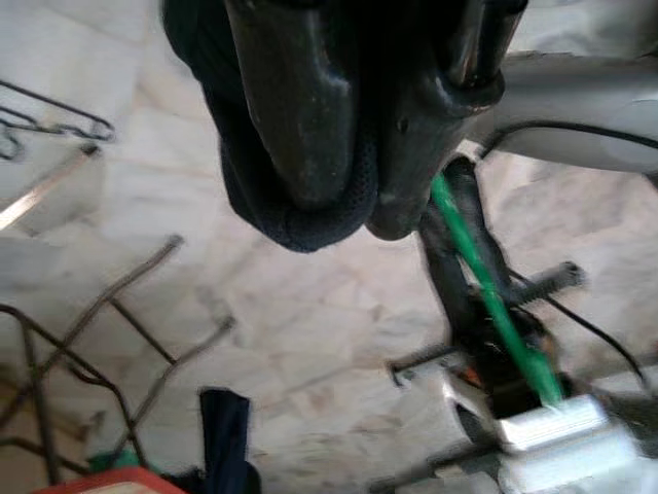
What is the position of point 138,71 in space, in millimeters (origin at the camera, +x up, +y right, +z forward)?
(369, -384, 822)

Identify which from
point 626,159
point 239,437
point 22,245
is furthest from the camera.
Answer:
point 22,245

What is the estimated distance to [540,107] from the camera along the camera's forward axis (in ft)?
0.909

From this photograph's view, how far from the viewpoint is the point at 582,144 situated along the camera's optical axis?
0.267 m

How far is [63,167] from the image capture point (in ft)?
2.807

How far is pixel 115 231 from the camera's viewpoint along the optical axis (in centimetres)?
105.4

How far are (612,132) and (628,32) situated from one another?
0.984 metres

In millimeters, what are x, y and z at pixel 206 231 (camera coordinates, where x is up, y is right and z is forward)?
(62, -330, 1110)

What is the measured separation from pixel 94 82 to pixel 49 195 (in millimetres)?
304

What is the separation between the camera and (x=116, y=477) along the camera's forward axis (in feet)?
1.689

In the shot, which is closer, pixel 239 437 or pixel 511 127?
pixel 511 127

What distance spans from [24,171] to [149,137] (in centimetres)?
29.1

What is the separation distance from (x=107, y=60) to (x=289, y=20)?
3.044 feet

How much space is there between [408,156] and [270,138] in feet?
0.070

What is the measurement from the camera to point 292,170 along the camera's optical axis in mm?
65

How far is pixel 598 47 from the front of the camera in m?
0.957

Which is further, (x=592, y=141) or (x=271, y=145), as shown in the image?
(x=592, y=141)

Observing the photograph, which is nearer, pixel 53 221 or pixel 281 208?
pixel 281 208

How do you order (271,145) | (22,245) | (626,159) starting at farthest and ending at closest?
(22,245), (626,159), (271,145)

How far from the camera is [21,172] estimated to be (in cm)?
90.6

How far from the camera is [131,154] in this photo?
92.4 cm

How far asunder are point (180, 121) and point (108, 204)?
290mm

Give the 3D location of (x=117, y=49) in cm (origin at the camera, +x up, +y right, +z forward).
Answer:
(40.1, -41.3, 79.8)
